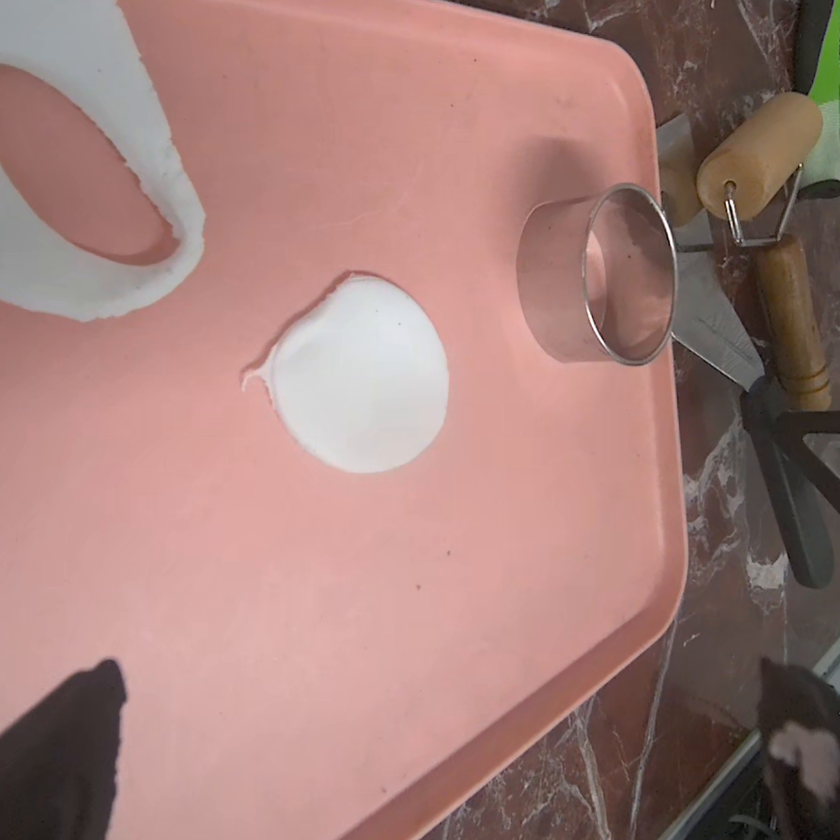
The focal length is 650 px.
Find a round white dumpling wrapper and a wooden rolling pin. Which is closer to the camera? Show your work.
Round white dumpling wrapper: pixel (353, 374), depth ~ 21.6 cm
Wooden rolling pin: pixel (779, 261), depth ~ 39.7 cm
Compare the depths: 21.6 < 39.7
Closer: round white dumpling wrapper
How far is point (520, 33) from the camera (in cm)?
26.5
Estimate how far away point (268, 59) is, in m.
0.201
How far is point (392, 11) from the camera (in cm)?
22.9
